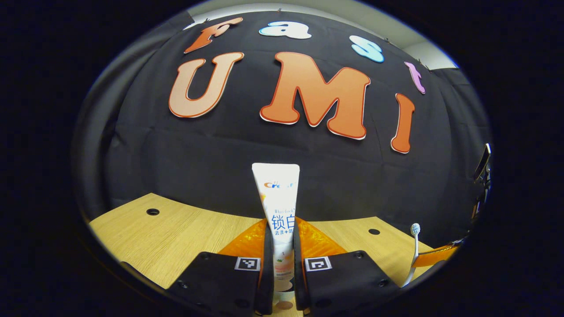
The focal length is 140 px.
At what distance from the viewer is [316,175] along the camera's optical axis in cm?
47.5

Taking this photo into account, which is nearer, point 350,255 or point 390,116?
point 350,255

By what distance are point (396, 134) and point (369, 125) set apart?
16.6 cm

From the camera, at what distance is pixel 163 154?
42.4 centimetres

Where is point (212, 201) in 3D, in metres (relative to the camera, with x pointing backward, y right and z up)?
(-0.485, -0.273, -0.181)

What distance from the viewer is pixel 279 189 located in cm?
12.0

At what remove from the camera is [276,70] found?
397 mm

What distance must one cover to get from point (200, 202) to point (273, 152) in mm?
380

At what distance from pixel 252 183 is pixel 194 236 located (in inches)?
11.56

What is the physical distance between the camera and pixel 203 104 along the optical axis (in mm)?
399

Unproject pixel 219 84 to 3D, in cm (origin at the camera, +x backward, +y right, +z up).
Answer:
(-38.8, -21.5, 30.0)

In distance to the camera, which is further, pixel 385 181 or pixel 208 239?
pixel 385 181

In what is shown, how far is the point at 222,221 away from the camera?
1.497 feet

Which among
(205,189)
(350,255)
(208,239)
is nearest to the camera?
(350,255)

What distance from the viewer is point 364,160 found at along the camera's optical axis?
474 mm

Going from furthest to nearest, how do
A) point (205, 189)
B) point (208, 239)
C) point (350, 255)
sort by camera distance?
point (205, 189) → point (208, 239) → point (350, 255)

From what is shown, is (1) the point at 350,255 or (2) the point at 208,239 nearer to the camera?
(1) the point at 350,255

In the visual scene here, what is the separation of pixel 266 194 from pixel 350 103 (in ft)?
1.57

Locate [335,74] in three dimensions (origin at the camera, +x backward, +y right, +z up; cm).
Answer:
(-40.3, 20.2, 36.4)

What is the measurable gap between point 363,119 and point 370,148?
0.423 ft

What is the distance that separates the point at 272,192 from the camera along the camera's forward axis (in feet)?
0.39

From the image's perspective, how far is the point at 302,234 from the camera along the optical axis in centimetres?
10.4

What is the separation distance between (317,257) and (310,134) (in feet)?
1.37
